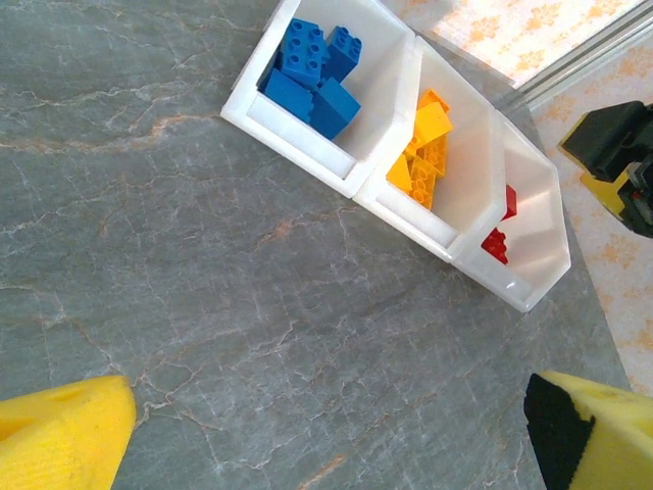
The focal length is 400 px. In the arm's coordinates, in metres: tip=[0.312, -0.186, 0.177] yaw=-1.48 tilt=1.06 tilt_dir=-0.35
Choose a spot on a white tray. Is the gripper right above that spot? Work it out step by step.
White tray: pixel (291, 143)
Where the gripper would land: (143, 422)
Offset right in the picture ≈ 0.061 m
Offset up in the picture ≈ 0.192 m
Picture right, in the arm's axes = (cos(yaw), sin(yaw)) = (cos(-1.48), sin(-1.48)) = (0.091, -0.996)
Picture up, in the arm's axes = (-sin(yaw), cos(yaw)) = (0.996, 0.091)
Move = offset right · picture right + offset up · picture up = 0.061 · (0.091, -0.996) + 0.192 · (0.996, 0.091) = (0.197, -0.043) m
Target = tip + move = (0.312, -0.186) + (0.197, -0.043) = (0.509, -0.229) m
Distance to move = √(0.197² + (-0.043)²) = 0.202 m
Lined up (within 0.02 m)? 0.202 ≥ 0.02, so no
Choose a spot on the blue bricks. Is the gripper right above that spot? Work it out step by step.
Blue bricks: pixel (311, 77)
Where the gripper would land: (143, 422)
Offset right in the picture ≈ 0.070 m
Offset up in the picture ≈ 0.258 m
Picture right, in the arm's axes = (cos(yaw), sin(yaw)) = (cos(-1.48), sin(-1.48)) = (0.091, -0.996)
Picture up, in the arm's axes = (-sin(yaw), cos(yaw)) = (0.996, 0.091)
Move = offset right · picture right + offset up · picture up = 0.070 · (0.091, -0.996) + 0.258 · (0.996, 0.091) = (0.263, -0.046) m
Target = tip + move = (0.312, -0.186) + (0.263, -0.046) = (0.575, -0.232) m
Distance to move = √(0.263² + (-0.046)²) = 0.267 m
Lined up (within 0.02 m)? 0.267 ≥ 0.02, so no
